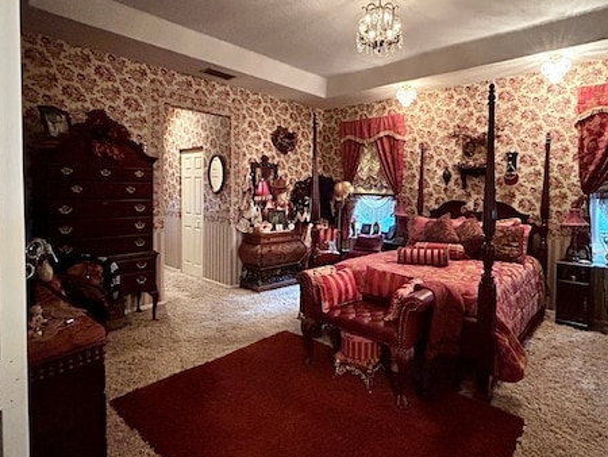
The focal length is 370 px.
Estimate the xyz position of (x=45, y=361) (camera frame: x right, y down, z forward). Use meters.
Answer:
(-0.92, 0.47, 1.48)

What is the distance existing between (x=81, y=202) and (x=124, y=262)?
0.70m

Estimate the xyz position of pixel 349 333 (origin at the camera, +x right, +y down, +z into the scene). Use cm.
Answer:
(34, 73, 267)

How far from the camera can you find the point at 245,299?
4789 mm

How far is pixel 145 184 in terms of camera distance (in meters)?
4.03

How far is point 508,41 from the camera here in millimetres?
3419

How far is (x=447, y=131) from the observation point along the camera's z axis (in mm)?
4685

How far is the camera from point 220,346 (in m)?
3.40

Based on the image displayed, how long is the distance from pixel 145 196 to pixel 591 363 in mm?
4337

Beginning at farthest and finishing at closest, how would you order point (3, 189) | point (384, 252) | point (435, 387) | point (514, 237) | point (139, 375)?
point (384, 252) > point (514, 237) > point (139, 375) > point (435, 387) > point (3, 189)

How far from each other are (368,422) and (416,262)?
71.4 inches

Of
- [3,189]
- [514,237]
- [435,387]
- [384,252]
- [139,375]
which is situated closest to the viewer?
[3,189]

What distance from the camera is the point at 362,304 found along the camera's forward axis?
9.42 feet

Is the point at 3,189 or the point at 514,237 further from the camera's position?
the point at 514,237

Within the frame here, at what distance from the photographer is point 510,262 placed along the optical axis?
141 inches

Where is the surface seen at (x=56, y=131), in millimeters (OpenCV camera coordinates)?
(-2256, -908, 3641)

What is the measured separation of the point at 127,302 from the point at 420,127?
4.20 meters

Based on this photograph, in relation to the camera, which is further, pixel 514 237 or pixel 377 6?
pixel 514 237

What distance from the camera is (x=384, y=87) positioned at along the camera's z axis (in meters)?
4.66

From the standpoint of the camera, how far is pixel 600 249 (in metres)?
3.70

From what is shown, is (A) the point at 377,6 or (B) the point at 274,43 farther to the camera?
(B) the point at 274,43

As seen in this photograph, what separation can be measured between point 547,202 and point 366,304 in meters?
2.62

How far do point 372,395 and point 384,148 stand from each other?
3.66 metres
